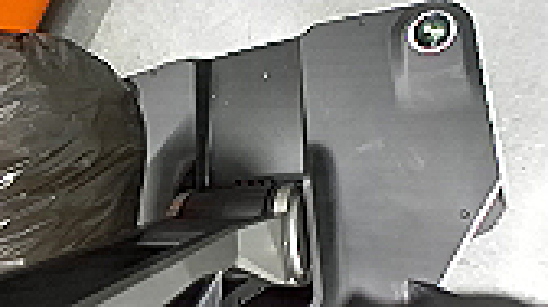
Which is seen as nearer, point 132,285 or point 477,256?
point 132,285

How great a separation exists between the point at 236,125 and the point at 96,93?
23.9 centimetres

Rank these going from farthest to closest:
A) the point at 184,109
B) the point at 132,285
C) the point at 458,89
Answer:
the point at 184,109 > the point at 458,89 > the point at 132,285

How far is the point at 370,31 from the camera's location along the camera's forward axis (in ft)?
1.33

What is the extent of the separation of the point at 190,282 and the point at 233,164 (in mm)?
294

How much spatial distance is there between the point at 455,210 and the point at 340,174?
5.42 inches

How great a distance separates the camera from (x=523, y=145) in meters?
0.57

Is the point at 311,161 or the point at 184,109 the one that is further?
the point at 184,109

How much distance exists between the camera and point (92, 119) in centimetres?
29.2

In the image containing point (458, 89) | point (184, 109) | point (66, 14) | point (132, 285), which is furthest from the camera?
point (66, 14)

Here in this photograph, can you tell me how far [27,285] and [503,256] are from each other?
0.73 m

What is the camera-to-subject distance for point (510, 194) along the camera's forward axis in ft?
1.88

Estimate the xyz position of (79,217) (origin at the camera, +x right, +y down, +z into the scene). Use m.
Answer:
(-0.189, 0.062, 0.288)

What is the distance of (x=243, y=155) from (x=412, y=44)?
0.959 ft

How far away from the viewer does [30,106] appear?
256 millimetres

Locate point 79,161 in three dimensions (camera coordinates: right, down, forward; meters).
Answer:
(-0.185, 0.008, 0.281)

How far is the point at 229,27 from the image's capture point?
794mm

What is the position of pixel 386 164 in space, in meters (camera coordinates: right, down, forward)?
(0.145, 0.015, 0.377)

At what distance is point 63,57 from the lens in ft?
0.94

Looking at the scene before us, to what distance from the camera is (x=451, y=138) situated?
1.176 feet

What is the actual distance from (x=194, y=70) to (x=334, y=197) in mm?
324

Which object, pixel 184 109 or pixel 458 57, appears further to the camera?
pixel 184 109

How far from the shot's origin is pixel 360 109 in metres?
0.40
